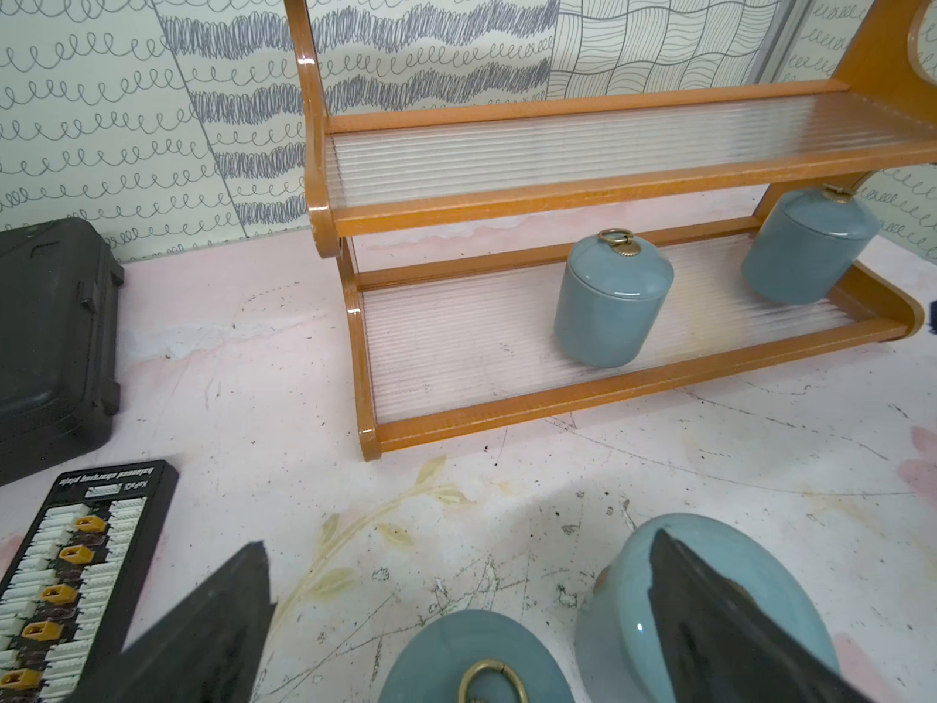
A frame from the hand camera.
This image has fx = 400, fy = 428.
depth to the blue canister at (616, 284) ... 27 cm
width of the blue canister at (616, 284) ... 7 cm
